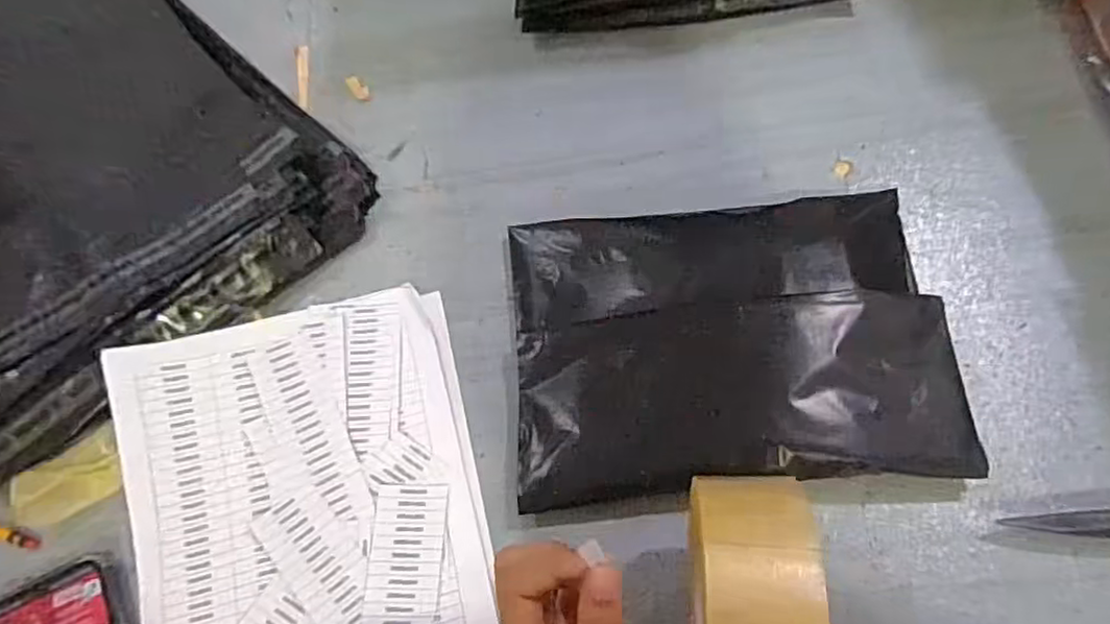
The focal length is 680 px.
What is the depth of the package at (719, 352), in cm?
43.9
